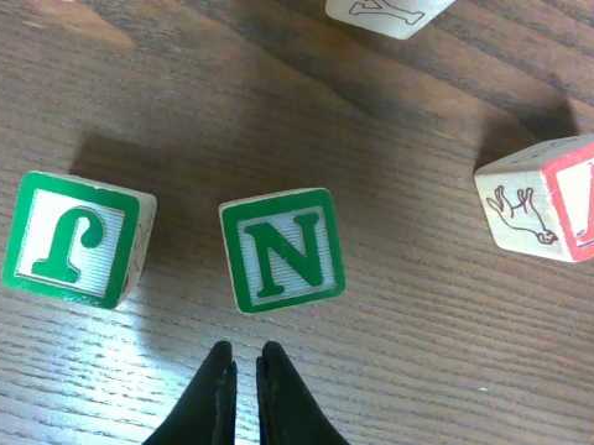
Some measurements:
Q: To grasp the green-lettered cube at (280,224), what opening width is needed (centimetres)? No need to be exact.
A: roughly 3 cm
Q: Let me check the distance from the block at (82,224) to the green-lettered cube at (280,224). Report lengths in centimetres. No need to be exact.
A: roughly 5 cm
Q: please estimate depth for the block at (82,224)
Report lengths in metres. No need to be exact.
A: roughly 0.10 m
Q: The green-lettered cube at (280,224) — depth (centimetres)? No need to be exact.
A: roughly 10 cm
